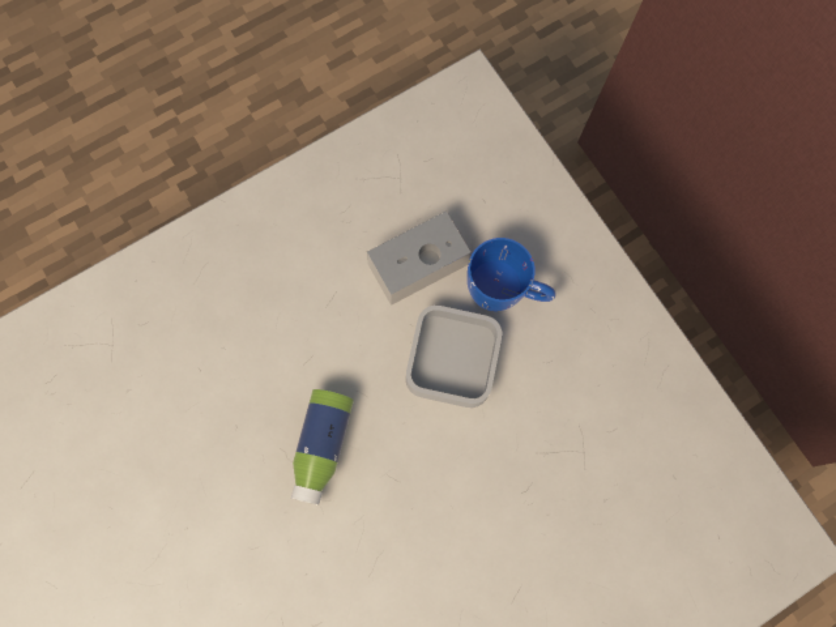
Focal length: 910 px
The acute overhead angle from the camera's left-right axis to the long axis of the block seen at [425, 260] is 29°.
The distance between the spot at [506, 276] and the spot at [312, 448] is 28.9 cm.
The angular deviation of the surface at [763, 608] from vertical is 90°.
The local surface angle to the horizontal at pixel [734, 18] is 90°.
